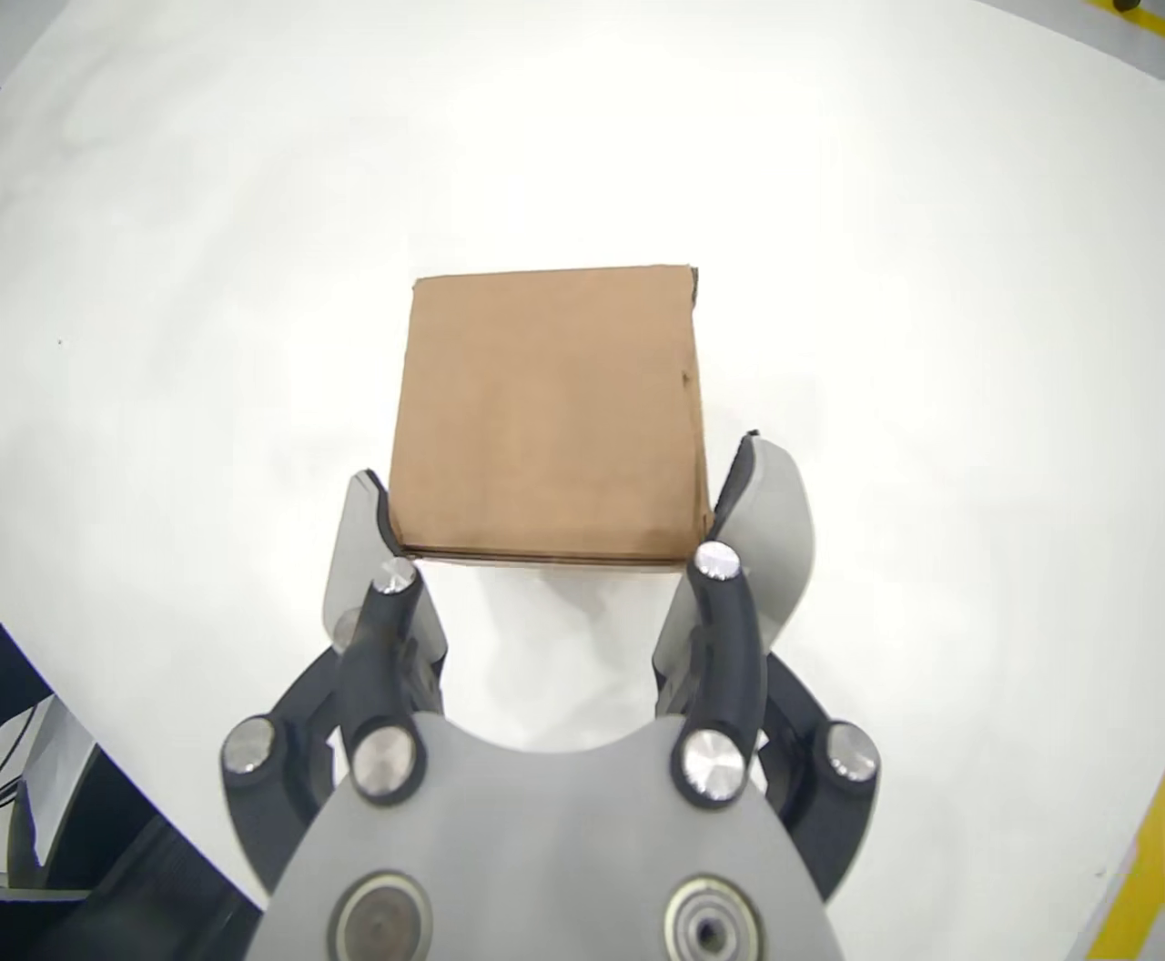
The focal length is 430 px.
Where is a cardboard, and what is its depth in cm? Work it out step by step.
Location: (552, 425)
Edges: (396, 428), (701, 413)
Size in the image = sqrt((701 - 396)**2 + (428 - 413)**2) = 305 px
True size ~ 7.9 cm
Depth = focal length * true size / size in the image = 430 * 7.9 / 305 = 11.1 cm
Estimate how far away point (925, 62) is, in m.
0.210
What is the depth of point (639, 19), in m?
0.242
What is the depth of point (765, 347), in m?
0.196
